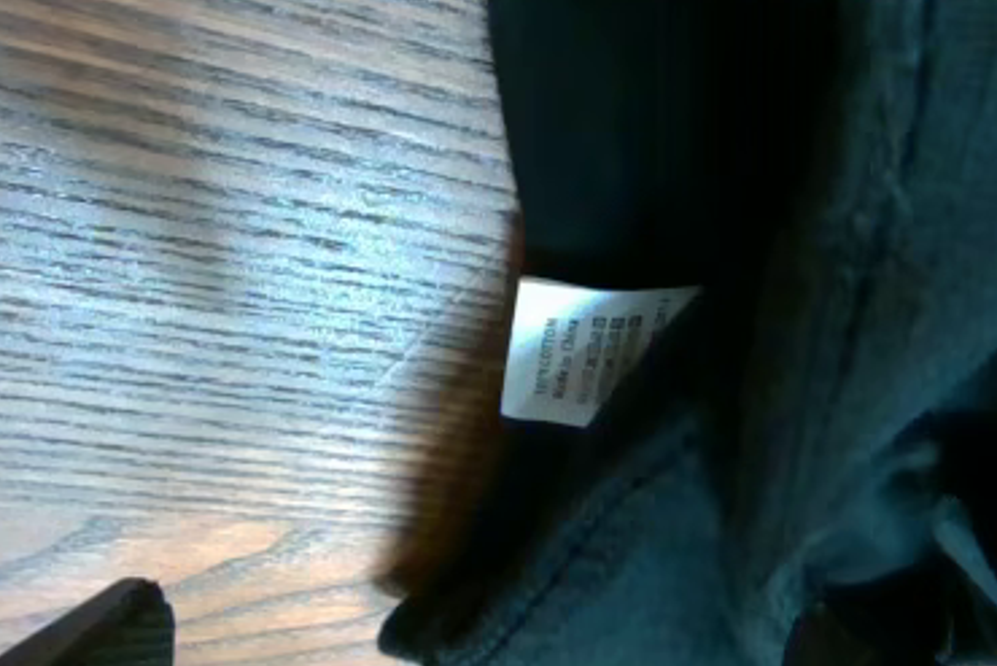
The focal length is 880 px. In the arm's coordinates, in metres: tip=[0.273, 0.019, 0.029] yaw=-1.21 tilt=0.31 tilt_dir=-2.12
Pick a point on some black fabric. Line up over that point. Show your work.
Black fabric: pixel (922, 71)
Where the gripper would land: (426, 371)
Gap right in the picture ≈ 0.047 m
Gap up in the picture ≈ 0.052 m
Picture right, in the arm's axes = (cos(yaw), sin(yaw)) = (cos(-1.21), sin(-1.21)) = (0.353, -0.936)
Picture up, in the arm's axes = (-sin(yaw), cos(yaw)) = (0.936, 0.353)
Move = gap right × picture right + gap up × picture up = 0.047 × (0.353, -0.936) + 0.052 × (0.936, 0.353) = (0.065, -0.026) m
Goal = tip + move = (0.273, 0.019) + (0.065, -0.026) = (0.338, -0.007) m
Distance to move = √(0.065² + (-0.026)²) = 0.070 m
Lined up before the move (within 0.02 m)? 0.070 ≥ 0.02, so no
